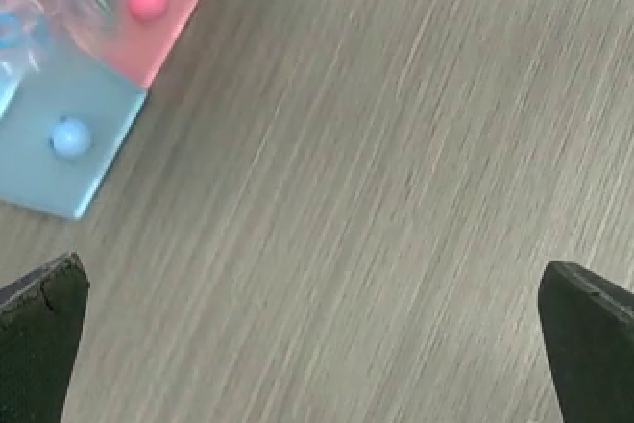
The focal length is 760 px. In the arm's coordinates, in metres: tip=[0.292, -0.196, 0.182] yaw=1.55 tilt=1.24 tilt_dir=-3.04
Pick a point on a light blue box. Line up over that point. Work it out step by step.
Light blue box: pixel (14, 125)
Spot straight below the gripper: (466, 360)
Error right in the image: about -0.172 m
Error up in the image: about 0.094 m
Image right, in the arm's axes = (cos(yaw), sin(yaw)) = (cos(1.55), sin(1.55)) = (0.021, 1.000)
Image up, in the arm's axes = (-sin(yaw), cos(yaw)) = (-1.000, 0.021)
Move = error right * image right + error up * image up = -0.172 * (0.021, 1.000) + 0.094 * (-1.000, 0.021) = (-0.098, -0.170) m
Goal = tip + move = (0.292, -0.196) + (-0.098, -0.170) = (0.194, -0.366) m
Length of the move = sqrt((-0.098)^2 + (-0.170)^2) = 0.196 m
Already lined up (within 0.02 m)? 0.196 >= 0.02, so no
